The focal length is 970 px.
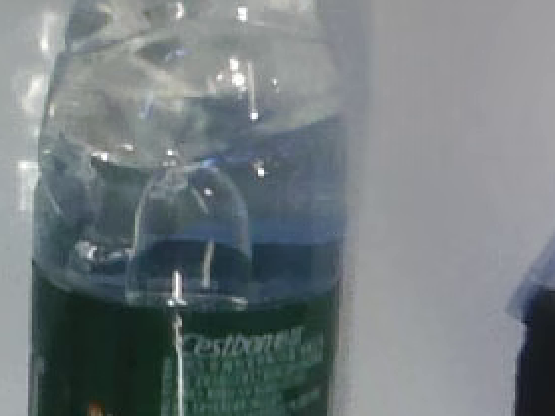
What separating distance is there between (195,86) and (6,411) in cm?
10.7

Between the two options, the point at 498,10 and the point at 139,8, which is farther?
the point at 498,10

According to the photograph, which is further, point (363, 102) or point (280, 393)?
point (363, 102)

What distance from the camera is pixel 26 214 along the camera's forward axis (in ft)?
0.713

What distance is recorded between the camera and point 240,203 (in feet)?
0.536

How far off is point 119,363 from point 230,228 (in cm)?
3.0

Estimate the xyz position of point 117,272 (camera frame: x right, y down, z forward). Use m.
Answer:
(-0.027, 0.011, 0.165)

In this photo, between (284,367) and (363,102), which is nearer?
(284,367)

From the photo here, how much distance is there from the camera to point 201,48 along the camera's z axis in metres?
0.159

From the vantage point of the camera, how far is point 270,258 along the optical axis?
16.7 centimetres

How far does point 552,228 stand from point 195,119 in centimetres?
10.1

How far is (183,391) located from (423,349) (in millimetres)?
81

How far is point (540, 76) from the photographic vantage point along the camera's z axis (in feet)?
0.711

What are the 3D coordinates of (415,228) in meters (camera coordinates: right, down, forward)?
(0.031, 0.005, 0.224)

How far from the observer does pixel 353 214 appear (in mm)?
222

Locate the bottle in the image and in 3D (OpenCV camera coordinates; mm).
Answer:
[189, 260], at (-15, 9, 163)

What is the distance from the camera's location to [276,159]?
0.539 ft

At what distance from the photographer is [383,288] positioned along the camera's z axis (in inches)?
8.92
